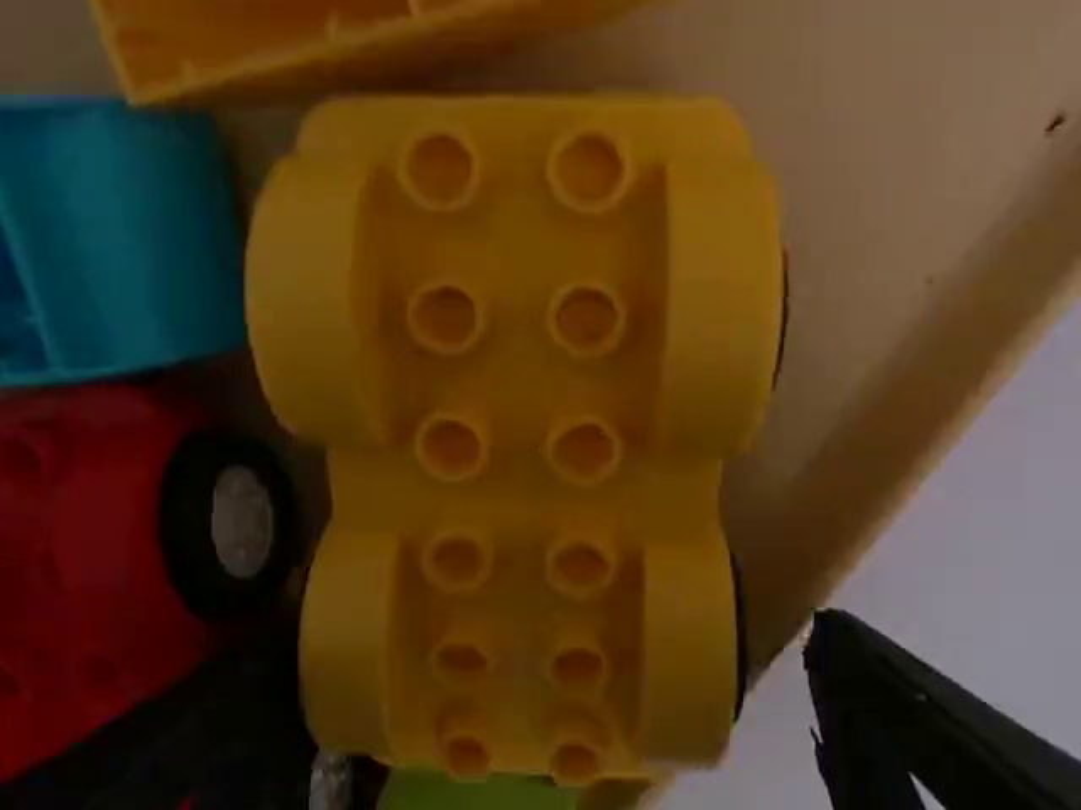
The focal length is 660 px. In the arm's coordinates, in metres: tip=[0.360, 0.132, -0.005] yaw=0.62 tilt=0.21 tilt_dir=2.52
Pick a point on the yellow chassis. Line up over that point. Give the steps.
Yellow chassis: pixel (522, 491)
Spot straight below the gripper: (558, 650)
Gap right in the picture ≈ -0.004 m
Gap up in the picture ≈ 0.027 m
Picture right, in the arm's axes = (cos(yaw), sin(yaw)) = (cos(0.62), sin(0.62)) = (0.814, 0.581)
Picture up, in the arm's axes = (-sin(yaw), cos(yaw)) = (-0.581, 0.814)
Move = gap right × picture right + gap up × picture up = -0.004 × (0.814, 0.581) + 0.027 × (-0.581, 0.814) = (-0.019, 0.020) m
Target = tip + move = (0.360, 0.132) + (-0.019, 0.020) = (0.341, 0.152) m
Length of the move = √((-0.019)² + 0.020²) = 0.028 m
Lined up to begin with (within 0.02 m)? 0.028 ≥ 0.02, so no
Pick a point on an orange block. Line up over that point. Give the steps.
Orange block: pixel (338, 36)
Spot straight below the gripper: (558, 650)
Gap right in the picture ≈ -0.022 m
Gap up in the picture ≈ 0.079 m
Picture right, in the arm's axes = (cos(yaw), sin(yaw)) = (cos(0.62), sin(0.62)) = (0.814, 0.581)
Picture up, in the arm's axes = (-sin(yaw), cos(yaw)) = (-0.581, 0.814)
Move = gap right × picture right + gap up × picture up = -0.022 × (0.814, 0.581) + 0.079 × (-0.581, 0.814) = (-0.064, 0.052) m
Target = tip + move = (0.360, 0.132) + (-0.064, 0.052) = (0.296, 0.184) m
Length of the move = √((-0.064)² + 0.052²) = 0.082 m
Lined up to begin with (within 0.02 m)? 0.082 ≥ 0.02, so no
